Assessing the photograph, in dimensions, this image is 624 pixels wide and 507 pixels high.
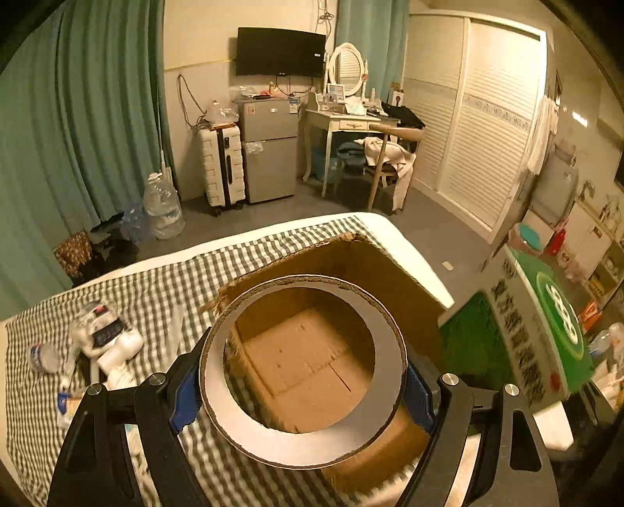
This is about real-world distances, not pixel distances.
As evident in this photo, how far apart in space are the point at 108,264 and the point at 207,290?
1.327 metres

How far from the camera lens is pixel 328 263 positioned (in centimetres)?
35.1

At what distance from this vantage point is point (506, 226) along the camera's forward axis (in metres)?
1.426

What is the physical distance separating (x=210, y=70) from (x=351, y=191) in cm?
155.7

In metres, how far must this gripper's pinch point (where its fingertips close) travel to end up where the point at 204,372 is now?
0.063

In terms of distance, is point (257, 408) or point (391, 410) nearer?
point (391, 410)

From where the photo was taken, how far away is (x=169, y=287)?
0.420 metres

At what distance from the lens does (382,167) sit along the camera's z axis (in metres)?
1.428

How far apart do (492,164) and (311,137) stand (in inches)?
61.52

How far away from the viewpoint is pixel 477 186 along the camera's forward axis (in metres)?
1.584

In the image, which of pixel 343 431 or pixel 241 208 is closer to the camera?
pixel 343 431

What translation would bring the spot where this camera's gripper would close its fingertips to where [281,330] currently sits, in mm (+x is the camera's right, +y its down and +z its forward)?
(-34, 70, 255)

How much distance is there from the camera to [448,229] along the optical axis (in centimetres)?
168.8

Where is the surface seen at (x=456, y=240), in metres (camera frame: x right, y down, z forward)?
(1.205, -0.205, 1.592)

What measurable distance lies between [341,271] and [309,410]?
0.731 ft

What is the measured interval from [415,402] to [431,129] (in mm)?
2472

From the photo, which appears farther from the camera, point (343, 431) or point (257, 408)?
point (257, 408)

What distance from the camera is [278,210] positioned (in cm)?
173.3

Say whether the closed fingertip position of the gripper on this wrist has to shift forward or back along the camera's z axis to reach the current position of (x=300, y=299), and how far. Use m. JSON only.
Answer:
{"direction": "forward", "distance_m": 0.246}

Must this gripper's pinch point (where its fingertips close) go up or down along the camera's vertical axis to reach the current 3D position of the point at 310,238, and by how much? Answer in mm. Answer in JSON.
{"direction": "up", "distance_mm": 100}

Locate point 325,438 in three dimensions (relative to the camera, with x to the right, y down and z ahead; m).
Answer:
(0.011, 0.080, 0.090)

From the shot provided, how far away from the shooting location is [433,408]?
2.37 inches

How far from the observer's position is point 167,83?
1.150 meters

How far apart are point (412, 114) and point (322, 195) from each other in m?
1.277

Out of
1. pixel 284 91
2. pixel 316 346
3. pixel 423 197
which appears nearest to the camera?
pixel 316 346

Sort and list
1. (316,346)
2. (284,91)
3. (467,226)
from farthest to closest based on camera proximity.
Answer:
(467,226), (284,91), (316,346)

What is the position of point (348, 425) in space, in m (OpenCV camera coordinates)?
(0.022, 0.076, 0.095)
